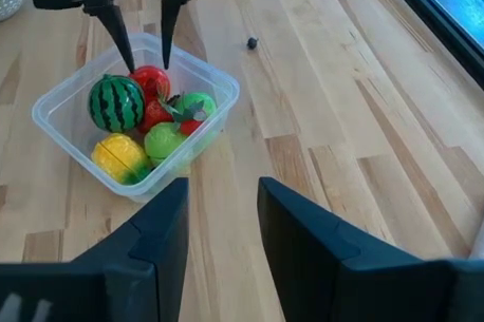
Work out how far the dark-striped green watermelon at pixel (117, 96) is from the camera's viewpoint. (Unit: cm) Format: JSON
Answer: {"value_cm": 37.0}
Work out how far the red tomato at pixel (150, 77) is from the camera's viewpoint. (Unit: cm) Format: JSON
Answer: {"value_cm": 39.6}
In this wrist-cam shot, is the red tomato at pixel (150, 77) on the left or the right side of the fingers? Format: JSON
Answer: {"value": "left"}
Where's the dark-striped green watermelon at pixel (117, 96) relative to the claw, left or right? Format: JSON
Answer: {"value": "left"}
